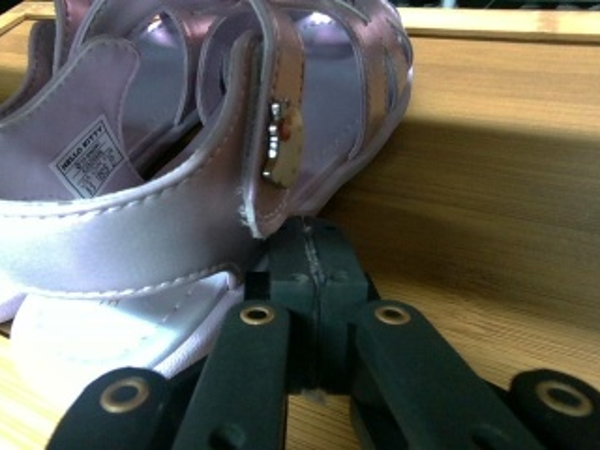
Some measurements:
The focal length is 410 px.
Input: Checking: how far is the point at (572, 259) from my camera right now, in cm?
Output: 11.4
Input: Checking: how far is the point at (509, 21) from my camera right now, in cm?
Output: 19.1
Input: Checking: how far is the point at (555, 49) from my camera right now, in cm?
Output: 17.8
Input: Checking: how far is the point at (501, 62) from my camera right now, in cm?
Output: 17.7
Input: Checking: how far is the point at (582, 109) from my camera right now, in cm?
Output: 15.2
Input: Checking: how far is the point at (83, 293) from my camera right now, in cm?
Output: 6.1
